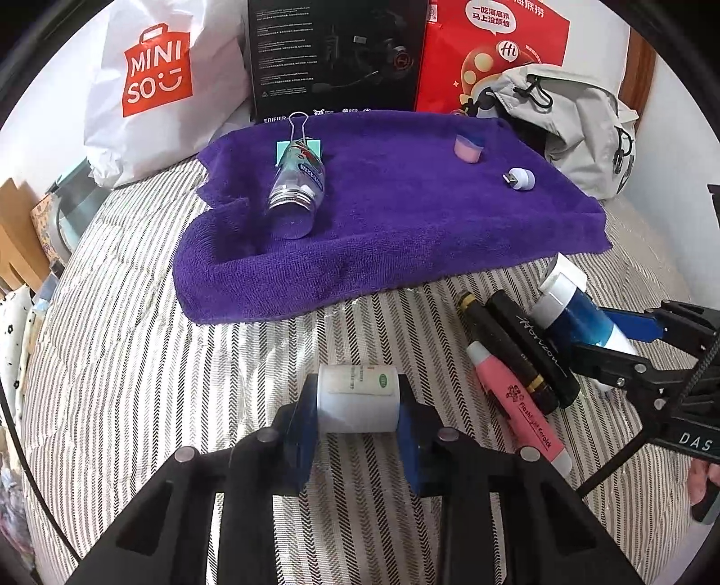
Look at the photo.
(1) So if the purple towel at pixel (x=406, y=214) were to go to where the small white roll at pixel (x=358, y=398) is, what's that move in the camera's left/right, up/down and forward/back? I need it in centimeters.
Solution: 3.5 cm to the left, then 10.2 cm down, then 9.2 cm back
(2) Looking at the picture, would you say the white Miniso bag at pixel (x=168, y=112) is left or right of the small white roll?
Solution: Left
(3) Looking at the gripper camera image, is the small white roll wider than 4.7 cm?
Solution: No
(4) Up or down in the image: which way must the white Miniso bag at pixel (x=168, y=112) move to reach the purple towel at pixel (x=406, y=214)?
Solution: Down
